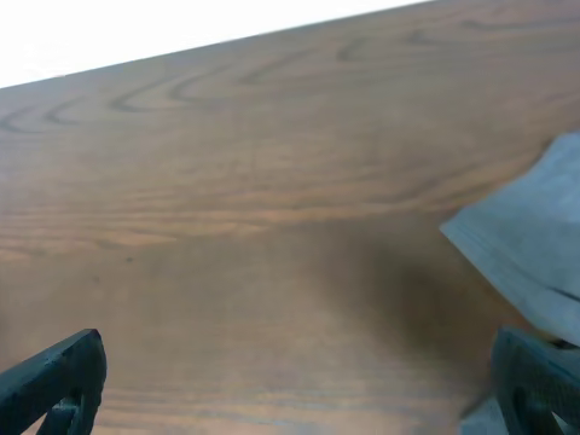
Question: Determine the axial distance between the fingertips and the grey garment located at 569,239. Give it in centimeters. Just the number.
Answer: 20.2

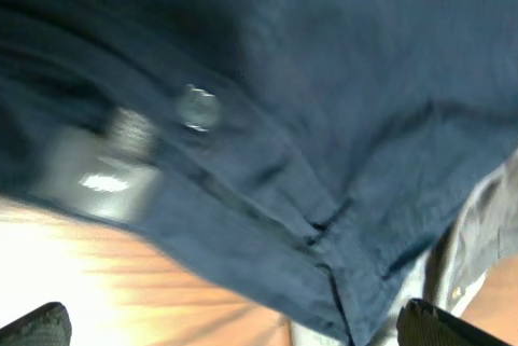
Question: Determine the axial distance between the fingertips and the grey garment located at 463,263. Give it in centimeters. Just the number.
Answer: 23.8

